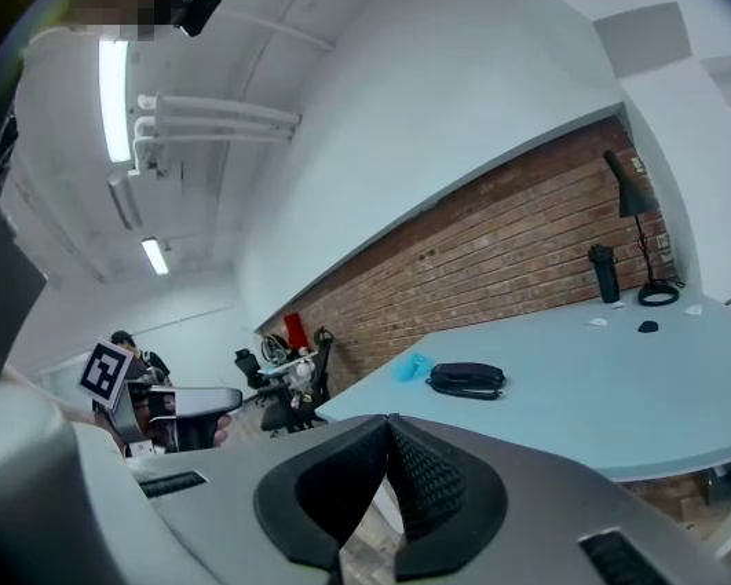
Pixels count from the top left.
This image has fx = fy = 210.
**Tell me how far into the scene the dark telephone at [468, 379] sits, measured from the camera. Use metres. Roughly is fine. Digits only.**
0.42

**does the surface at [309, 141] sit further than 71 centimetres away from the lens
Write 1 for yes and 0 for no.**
1

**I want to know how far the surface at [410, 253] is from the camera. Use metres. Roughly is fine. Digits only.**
1.19

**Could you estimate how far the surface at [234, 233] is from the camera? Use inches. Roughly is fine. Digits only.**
133

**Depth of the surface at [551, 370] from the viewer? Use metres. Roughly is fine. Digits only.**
0.33

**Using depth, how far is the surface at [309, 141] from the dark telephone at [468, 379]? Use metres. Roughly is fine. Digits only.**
1.92

